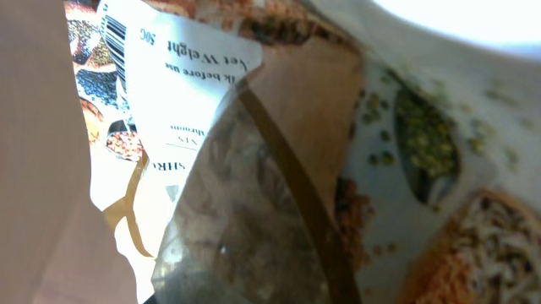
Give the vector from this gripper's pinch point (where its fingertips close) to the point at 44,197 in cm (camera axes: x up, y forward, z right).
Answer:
(-3.0, 28.9, -32.2)

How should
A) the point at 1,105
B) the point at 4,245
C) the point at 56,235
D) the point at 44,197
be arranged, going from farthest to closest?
the point at 56,235
the point at 44,197
the point at 4,245
the point at 1,105

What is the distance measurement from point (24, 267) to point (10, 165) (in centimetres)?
15.5

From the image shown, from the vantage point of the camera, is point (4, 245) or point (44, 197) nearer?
point (4, 245)

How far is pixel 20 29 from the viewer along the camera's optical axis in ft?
1.028

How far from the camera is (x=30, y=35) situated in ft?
1.062

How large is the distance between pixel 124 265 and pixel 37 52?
0.306 m

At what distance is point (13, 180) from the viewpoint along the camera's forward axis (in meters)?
0.341

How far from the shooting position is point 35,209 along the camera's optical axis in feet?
1.235

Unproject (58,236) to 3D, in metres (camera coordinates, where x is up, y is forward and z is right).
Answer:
(-0.130, 0.422, -0.332)

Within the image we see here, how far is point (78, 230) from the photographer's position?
0.422 m

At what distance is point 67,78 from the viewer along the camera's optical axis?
1.244 ft

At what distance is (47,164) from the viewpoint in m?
0.379

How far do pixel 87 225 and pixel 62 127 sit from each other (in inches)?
6.00

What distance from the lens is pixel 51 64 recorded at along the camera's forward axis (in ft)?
1.162

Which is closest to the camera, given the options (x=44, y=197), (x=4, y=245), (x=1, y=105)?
(x=1, y=105)

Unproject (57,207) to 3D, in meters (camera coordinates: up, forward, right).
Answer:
(-0.082, 0.406, -0.322)

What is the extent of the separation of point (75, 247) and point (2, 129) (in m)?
0.198

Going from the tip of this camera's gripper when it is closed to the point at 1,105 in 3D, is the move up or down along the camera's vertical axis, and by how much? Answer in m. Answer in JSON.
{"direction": "up", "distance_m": 0.088}

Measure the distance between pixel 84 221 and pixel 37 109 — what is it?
18.0 cm

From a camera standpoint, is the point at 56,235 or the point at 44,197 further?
the point at 56,235

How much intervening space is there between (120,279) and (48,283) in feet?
0.378

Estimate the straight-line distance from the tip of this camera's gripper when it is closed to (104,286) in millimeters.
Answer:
420

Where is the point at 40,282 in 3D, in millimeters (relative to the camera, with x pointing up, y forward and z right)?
(-196, 409, -348)

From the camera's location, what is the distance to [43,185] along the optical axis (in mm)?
379

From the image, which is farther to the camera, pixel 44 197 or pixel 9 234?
pixel 44 197
